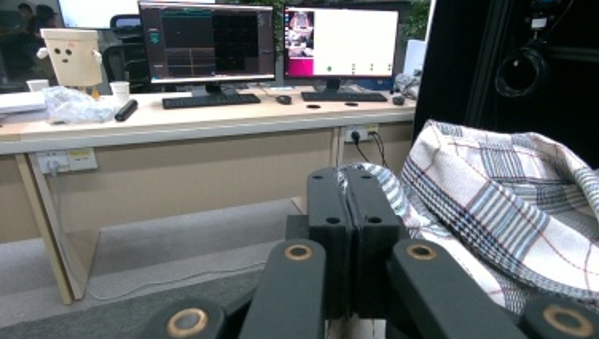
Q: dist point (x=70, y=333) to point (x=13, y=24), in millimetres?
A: 4264 mm
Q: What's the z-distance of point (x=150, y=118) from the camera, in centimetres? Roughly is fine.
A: 136 cm
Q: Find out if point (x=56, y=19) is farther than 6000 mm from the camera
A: No
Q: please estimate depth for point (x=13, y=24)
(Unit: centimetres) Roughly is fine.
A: 403 cm
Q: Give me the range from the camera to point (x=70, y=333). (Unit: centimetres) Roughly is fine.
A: 132 cm
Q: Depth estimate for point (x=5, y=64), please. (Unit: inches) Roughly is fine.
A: 161 in
